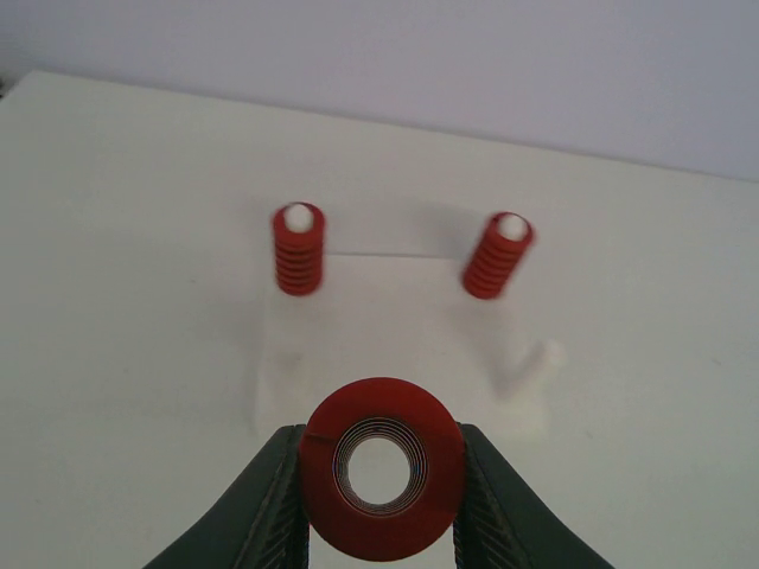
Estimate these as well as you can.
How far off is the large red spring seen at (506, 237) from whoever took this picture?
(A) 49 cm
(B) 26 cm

B

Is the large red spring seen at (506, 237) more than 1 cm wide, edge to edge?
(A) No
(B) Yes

B

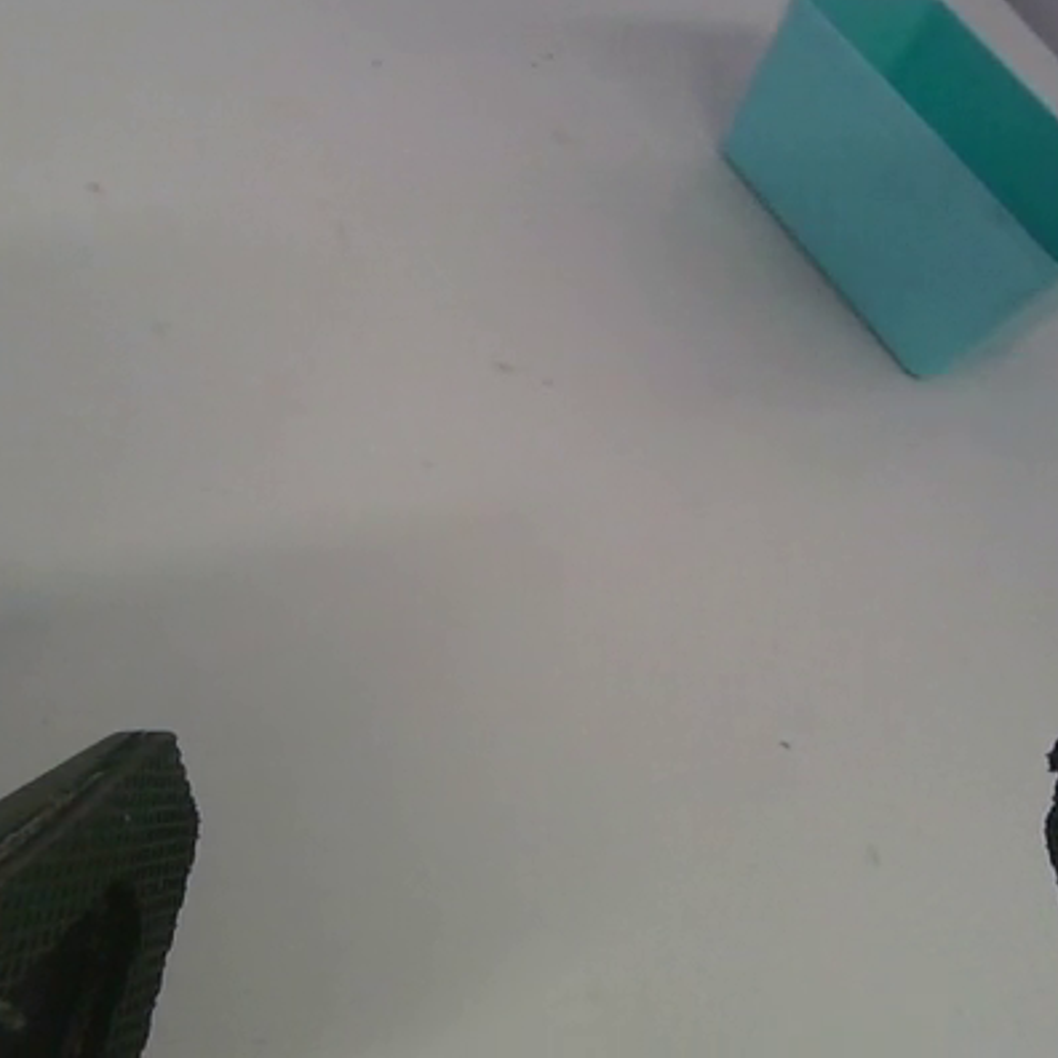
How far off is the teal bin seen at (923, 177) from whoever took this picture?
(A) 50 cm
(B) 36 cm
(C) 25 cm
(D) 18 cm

B

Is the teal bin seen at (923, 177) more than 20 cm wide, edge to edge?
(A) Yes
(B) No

B

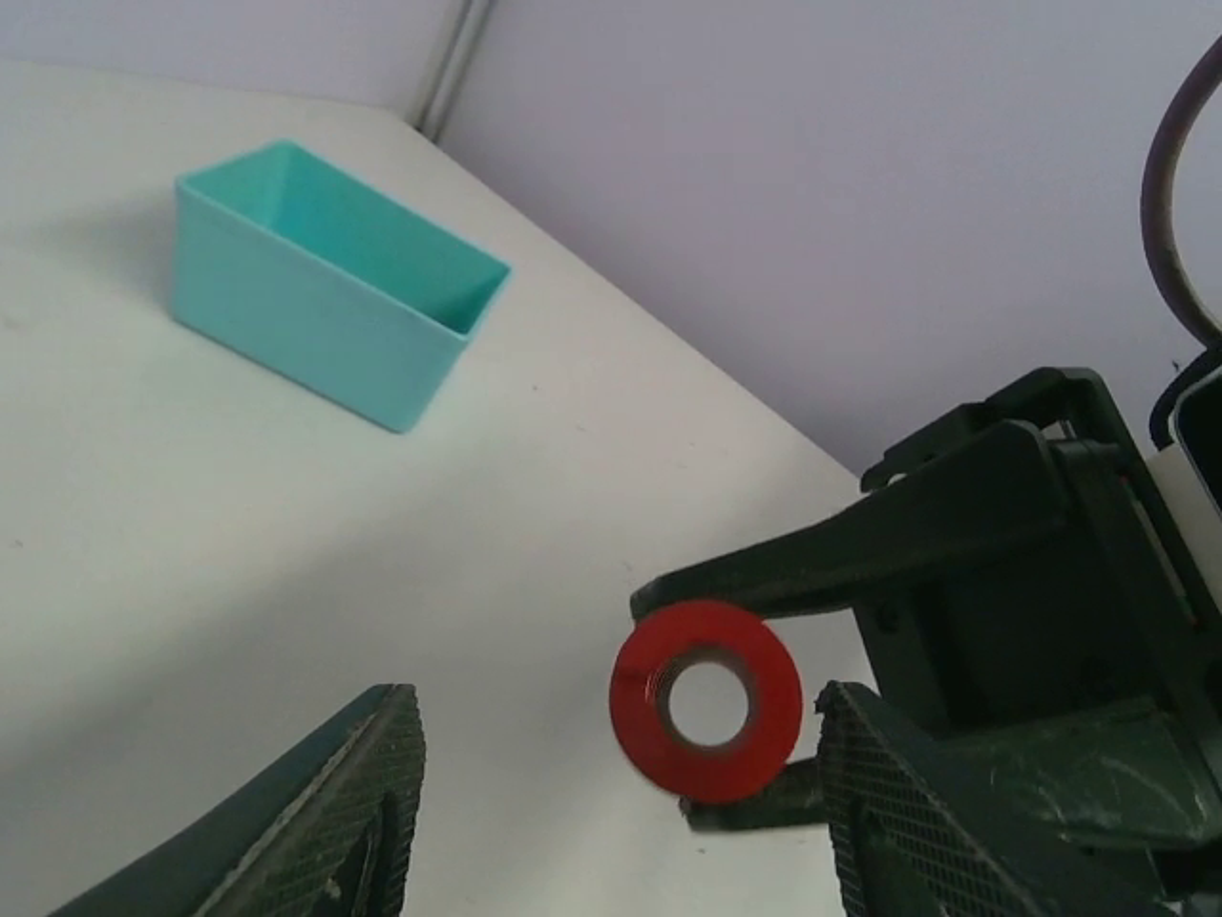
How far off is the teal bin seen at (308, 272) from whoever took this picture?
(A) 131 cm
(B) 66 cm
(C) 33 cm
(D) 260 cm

C

